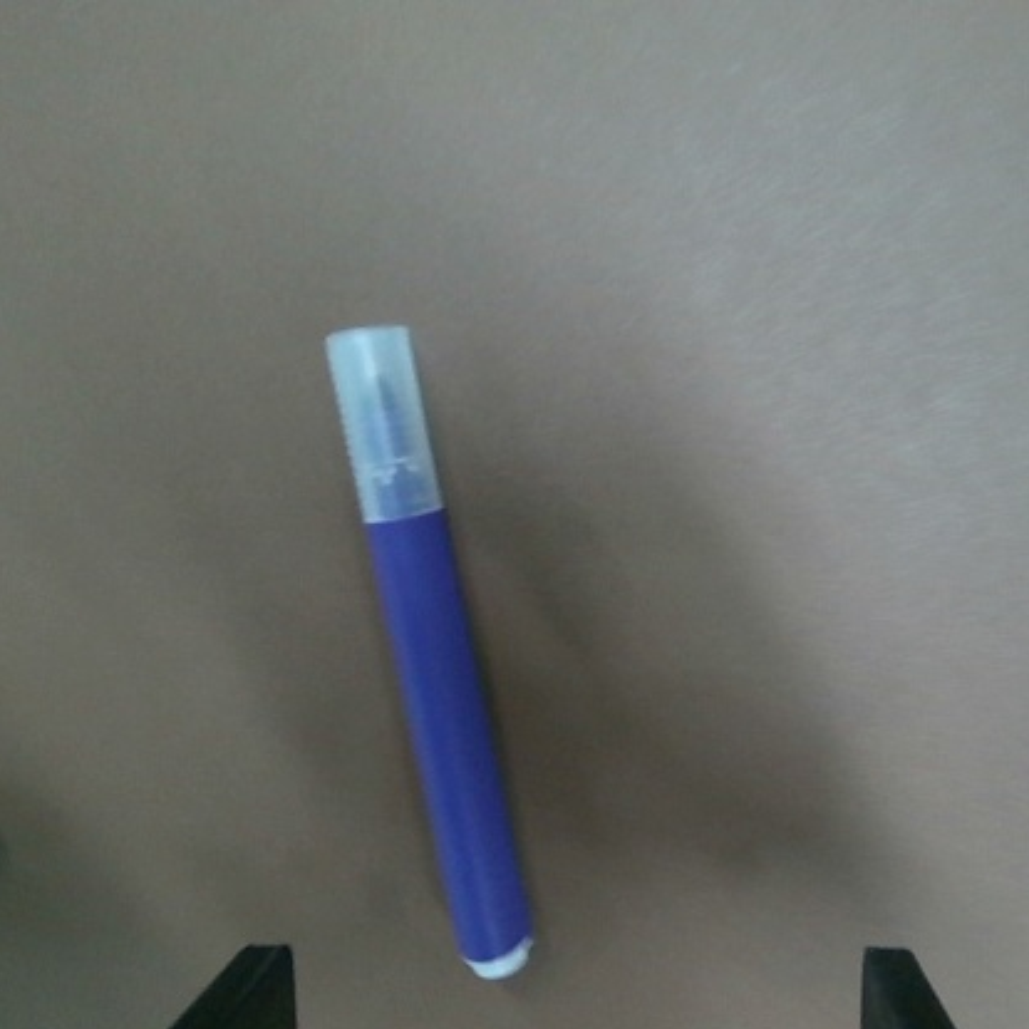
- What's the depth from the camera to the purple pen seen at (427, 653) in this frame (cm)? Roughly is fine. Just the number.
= 19
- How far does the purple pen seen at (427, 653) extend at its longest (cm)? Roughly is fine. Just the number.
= 14
